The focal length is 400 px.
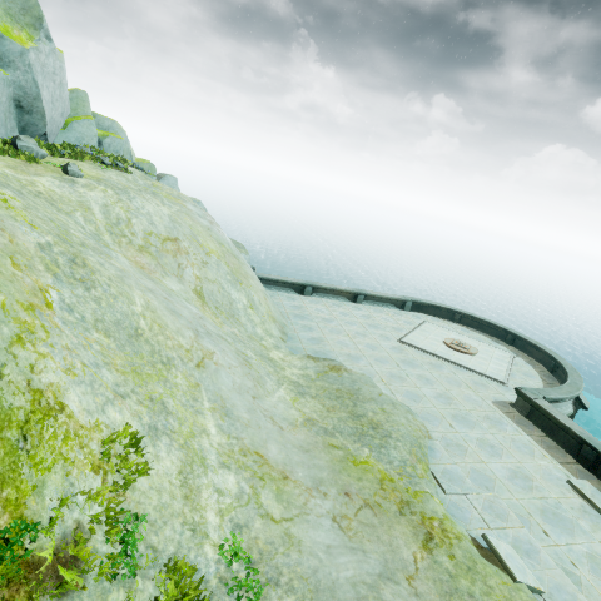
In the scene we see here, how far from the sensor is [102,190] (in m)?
14.6

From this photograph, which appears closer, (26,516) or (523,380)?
(26,516)

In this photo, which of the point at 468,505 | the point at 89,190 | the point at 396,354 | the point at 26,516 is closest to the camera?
the point at 26,516

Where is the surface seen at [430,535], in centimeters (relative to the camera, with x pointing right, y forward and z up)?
(287, 886, -513)

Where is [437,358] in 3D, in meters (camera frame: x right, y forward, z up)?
(7.16, 20.54, -2.98)

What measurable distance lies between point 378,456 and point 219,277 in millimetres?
9793

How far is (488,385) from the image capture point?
61.6 feet

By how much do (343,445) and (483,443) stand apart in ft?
19.3

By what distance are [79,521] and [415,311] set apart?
25.0 m

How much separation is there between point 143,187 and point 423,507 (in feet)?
55.8

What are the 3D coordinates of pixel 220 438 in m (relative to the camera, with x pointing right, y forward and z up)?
(-1.76, 9.28, -3.09)

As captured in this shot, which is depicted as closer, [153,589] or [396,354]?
[153,589]

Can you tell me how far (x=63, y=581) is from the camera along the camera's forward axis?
5712 millimetres

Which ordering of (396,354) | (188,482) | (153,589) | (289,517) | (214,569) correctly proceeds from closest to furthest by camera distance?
(153,589) → (214,569) → (188,482) → (289,517) → (396,354)

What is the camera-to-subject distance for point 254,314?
17813 mm

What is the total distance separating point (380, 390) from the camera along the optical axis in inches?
592

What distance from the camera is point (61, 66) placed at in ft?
60.6

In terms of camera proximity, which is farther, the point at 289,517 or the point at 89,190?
the point at 89,190

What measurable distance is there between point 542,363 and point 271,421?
64.3ft

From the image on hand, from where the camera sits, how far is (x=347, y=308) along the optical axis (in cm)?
2538

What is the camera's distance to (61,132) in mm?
20503

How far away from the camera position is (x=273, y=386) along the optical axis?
1269 centimetres

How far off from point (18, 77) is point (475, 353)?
2486 cm
